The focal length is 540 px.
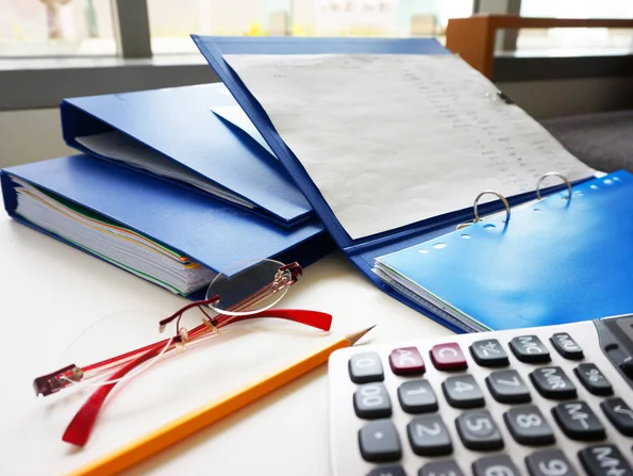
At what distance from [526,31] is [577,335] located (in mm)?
1632

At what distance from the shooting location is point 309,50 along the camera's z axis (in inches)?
22.8

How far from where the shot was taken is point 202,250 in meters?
0.35

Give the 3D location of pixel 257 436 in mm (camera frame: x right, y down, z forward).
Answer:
(-26, 89, 242)

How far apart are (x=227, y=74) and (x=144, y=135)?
89 millimetres

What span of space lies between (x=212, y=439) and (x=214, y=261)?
125 millimetres

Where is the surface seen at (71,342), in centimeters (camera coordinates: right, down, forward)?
(-14, 6, 31)

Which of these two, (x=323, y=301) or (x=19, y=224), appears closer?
(x=323, y=301)

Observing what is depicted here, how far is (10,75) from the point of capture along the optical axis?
792mm

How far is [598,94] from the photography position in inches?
58.7

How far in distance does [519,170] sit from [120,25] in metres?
0.82

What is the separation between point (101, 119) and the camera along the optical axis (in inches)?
18.5

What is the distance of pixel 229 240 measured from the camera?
1.22ft

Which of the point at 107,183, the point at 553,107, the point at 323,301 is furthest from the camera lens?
the point at 553,107

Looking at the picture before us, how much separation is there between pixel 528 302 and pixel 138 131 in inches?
13.4

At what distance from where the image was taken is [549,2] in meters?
1.63

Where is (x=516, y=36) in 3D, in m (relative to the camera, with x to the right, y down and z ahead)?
(0.57, -0.58, 1.55)

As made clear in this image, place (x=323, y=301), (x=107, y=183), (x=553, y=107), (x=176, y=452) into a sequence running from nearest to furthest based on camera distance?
(x=176, y=452), (x=323, y=301), (x=107, y=183), (x=553, y=107)

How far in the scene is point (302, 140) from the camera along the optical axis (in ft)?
1.51

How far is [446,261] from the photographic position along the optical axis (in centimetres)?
37

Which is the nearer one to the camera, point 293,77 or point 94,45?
point 293,77

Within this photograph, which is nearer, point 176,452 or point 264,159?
point 176,452

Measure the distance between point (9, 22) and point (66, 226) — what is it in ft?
2.58
